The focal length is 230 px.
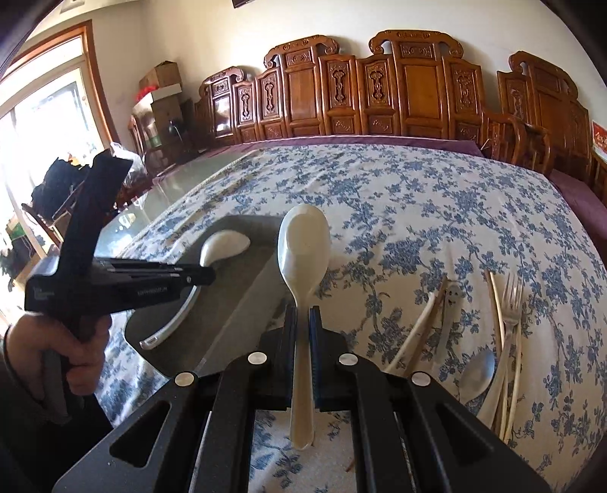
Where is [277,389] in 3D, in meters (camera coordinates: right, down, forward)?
(-0.008, 0.045, 0.069)

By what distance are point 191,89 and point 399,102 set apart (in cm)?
174.5

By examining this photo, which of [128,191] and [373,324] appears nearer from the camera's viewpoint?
[373,324]

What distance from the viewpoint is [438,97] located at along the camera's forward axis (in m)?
0.84

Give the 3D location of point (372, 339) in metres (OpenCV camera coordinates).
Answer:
(0.063, 0.075, 0.193)

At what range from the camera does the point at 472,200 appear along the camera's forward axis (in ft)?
1.05

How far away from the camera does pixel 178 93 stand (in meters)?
1.47

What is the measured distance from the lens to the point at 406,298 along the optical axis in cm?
21.7

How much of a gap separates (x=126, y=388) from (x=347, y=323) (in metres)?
0.26

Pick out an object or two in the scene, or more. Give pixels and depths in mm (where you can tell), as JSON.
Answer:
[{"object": "metal spoon", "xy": [478, 370], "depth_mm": 139}, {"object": "tray", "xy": [227, 325], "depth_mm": 167}, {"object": "ladle", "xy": [224, 244], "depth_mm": 242}, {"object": "metal fork", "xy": [511, 299]}, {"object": "cream rice spoon", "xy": [303, 242], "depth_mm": 128}]

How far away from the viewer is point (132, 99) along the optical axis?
4.509 feet

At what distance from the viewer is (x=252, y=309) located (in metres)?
0.20

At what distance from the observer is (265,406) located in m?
0.07

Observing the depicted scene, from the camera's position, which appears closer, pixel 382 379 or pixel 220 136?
pixel 382 379

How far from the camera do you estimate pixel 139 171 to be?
1.47 meters

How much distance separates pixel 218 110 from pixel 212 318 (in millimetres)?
1862

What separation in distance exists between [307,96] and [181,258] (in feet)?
4.45

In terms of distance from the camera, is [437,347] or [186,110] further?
[186,110]
